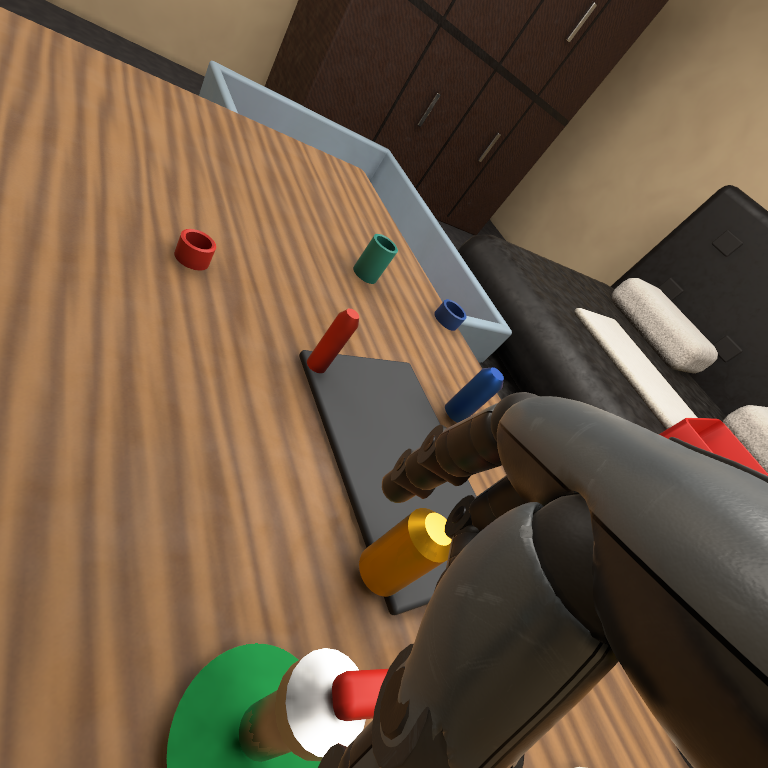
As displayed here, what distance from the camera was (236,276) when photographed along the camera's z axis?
46.4 cm

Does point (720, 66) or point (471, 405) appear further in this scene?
point (720, 66)

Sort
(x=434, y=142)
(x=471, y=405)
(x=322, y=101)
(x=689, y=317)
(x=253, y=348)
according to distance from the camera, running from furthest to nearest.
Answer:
(x=434, y=142) > (x=689, y=317) > (x=322, y=101) > (x=471, y=405) > (x=253, y=348)

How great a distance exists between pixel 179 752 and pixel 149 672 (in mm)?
40

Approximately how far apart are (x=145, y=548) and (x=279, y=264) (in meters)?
0.342

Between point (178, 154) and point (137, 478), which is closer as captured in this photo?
point (137, 478)

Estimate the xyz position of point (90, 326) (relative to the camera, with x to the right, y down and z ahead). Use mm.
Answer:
(-212, -41, 336)

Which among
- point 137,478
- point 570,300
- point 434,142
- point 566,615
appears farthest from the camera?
point 434,142

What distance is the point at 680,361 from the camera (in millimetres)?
2257

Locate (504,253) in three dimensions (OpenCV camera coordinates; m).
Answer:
(0.528, -0.572, 2.040)

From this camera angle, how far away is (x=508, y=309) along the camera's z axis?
75.00 inches

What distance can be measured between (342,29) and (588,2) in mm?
1431

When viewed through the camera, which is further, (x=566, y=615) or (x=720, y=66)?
(x=720, y=66)

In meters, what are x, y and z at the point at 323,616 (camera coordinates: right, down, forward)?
(-0.039, 0.148, 0.296)

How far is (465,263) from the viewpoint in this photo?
201.3cm

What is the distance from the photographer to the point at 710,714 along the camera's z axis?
5.2cm

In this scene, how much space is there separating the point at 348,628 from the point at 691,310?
3003 mm

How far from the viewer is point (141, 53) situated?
8.164 feet

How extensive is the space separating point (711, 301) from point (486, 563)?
3115 mm

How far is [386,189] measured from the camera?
2427 mm

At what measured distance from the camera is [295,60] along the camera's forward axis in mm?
2564

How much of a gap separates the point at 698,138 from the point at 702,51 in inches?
23.04

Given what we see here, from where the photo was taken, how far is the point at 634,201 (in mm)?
3366
